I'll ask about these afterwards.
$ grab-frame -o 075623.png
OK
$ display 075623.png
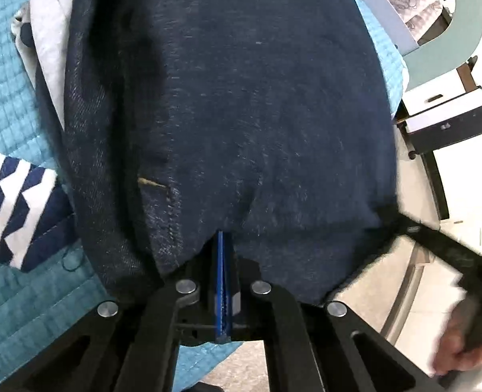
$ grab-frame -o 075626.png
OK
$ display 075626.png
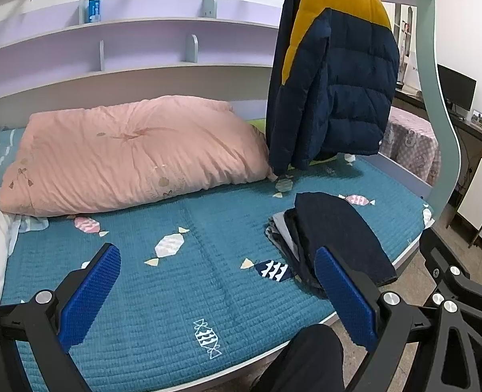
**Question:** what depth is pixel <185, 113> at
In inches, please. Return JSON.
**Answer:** {"value_in": 35.7}

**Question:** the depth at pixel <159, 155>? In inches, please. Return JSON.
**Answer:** {"value_in": 31.2}

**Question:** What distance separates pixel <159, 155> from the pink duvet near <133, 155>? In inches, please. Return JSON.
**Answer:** {"value_in": 3.7}

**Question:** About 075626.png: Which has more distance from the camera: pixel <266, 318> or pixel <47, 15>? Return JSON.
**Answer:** {"value": "pixel <47, 15>"}

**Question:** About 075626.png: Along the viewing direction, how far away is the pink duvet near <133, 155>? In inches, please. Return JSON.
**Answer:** {"value_in": 30.5}

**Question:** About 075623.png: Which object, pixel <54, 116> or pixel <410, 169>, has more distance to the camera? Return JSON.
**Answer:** {"value": "pixel <410, 169>"}

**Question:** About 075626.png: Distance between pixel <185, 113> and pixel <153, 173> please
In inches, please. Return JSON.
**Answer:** {"value_in": 11.4}

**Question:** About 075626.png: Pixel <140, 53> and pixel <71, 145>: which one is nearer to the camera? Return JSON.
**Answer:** {"value": "pixel <71, 145>"}

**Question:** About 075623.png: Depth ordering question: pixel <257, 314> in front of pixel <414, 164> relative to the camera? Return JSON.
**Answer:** {"value": true}

